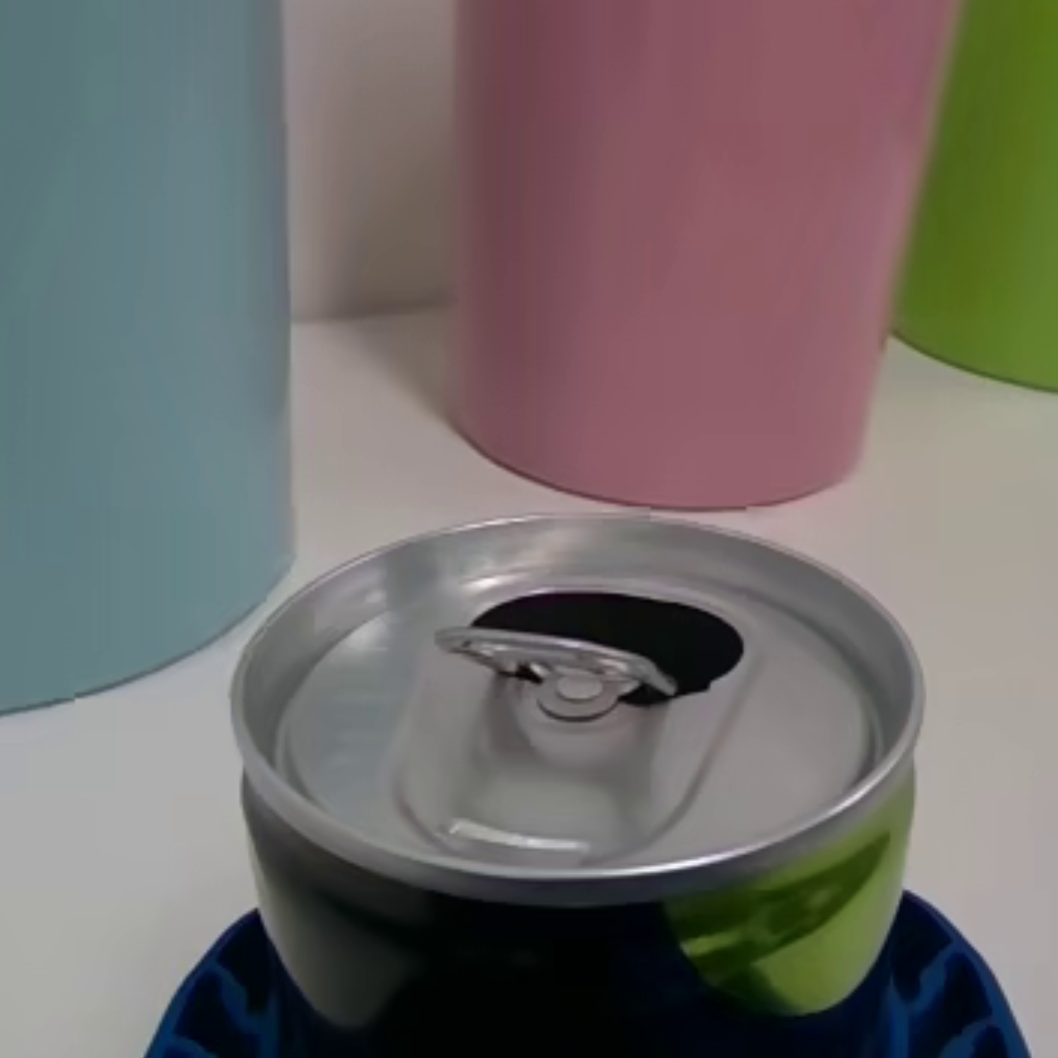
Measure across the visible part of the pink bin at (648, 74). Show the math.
Physical span ≈ 14.1 cm
Edges: (460, 56), (934, 103)
Span in pixels = √((934 - 460)² + (103 - 56)²) = 476 px
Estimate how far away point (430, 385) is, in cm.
45.1
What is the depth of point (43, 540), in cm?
25.1
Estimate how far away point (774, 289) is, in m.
0.345
